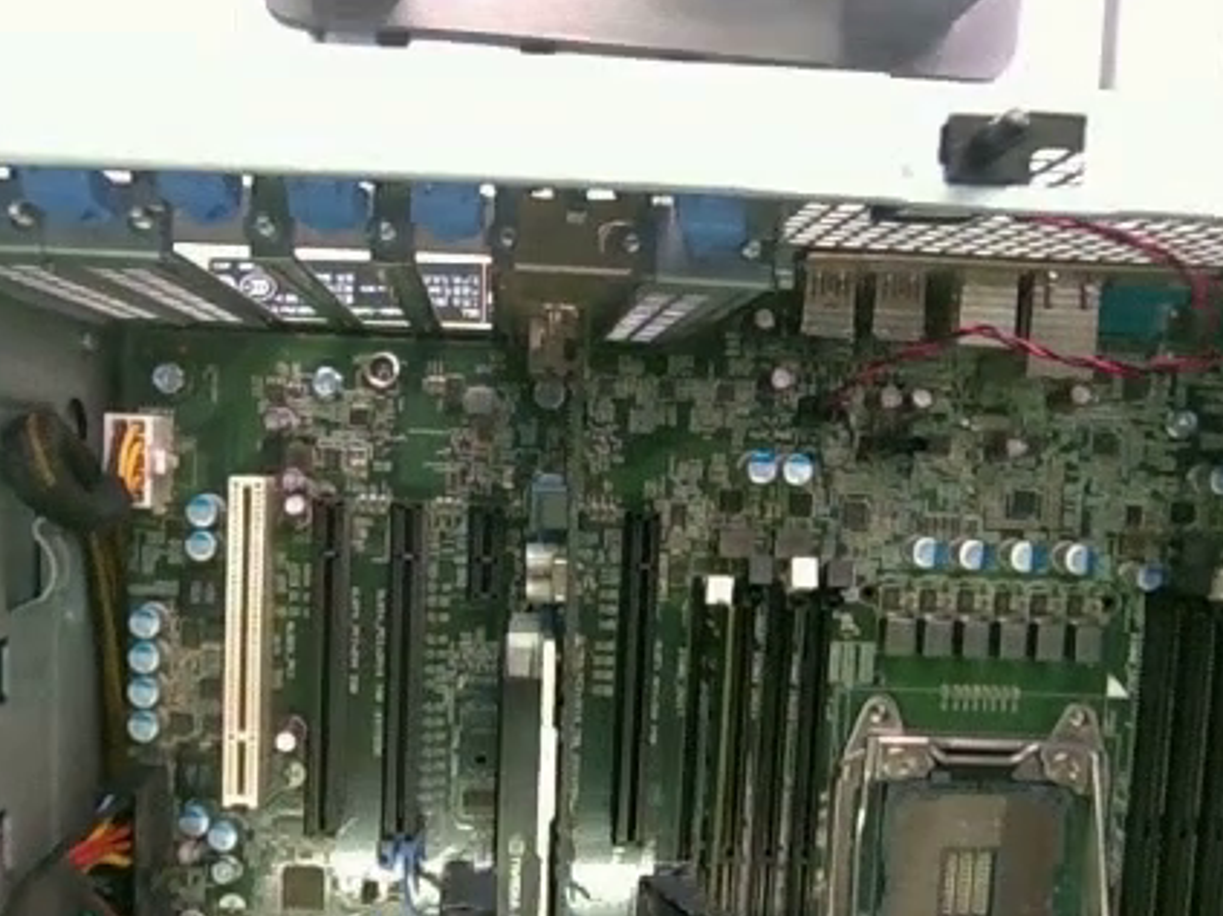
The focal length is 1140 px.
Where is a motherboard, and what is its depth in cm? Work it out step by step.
Pixel: (761, 605)
Opposite edges: (173, 777), (1138, 743)
Size in pixels = sqrt((1138 - 173)^2 + (777 - 743)^2) = 966 px
Physical size ≈ 26.3 cm
Depth = focal length * physical size / size in pixels = 1140 * 26.3 / 966 = 31.0 cm
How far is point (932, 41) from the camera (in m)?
0.309
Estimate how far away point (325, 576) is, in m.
0.298
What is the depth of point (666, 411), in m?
0.301
